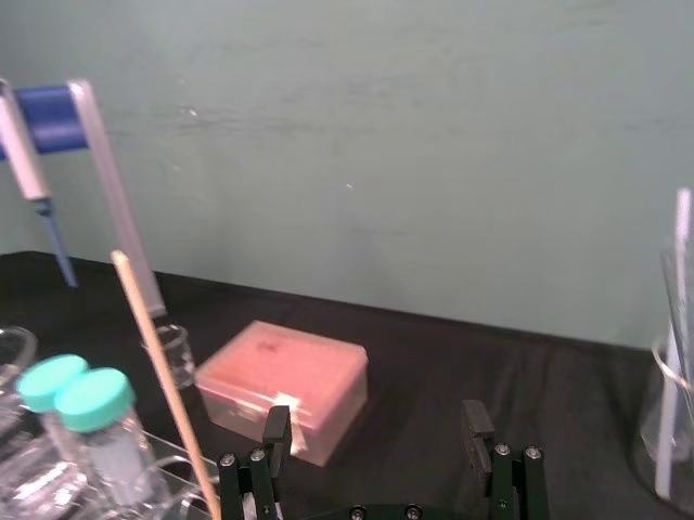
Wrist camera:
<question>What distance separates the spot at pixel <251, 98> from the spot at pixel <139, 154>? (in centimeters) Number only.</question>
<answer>33.8</answer>
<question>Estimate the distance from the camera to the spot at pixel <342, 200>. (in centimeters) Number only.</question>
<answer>78.1</answer>
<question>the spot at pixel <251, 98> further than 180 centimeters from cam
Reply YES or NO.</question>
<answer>NO</answer>
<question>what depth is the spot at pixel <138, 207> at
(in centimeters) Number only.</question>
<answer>101.1</answer>
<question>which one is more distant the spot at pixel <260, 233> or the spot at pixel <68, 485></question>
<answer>spot at pixel <260, 233></answer>
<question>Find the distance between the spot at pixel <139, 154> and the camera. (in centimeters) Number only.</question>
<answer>93.4</answer>
